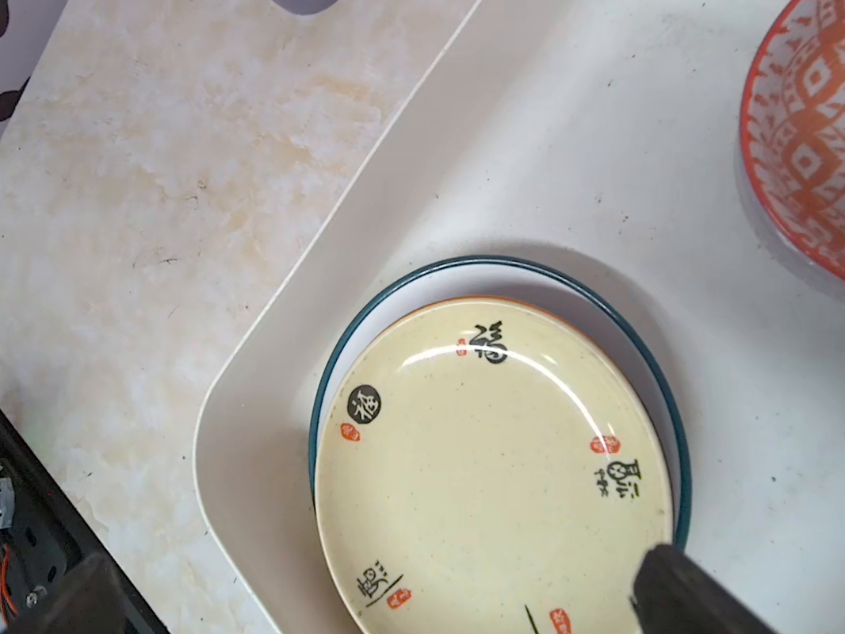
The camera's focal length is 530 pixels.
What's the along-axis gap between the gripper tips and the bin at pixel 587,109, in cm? 23.4cm.
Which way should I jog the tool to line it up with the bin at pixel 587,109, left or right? Right.
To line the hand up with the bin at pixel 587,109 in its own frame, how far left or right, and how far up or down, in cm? Right 11.5cm / up 3.3cm.
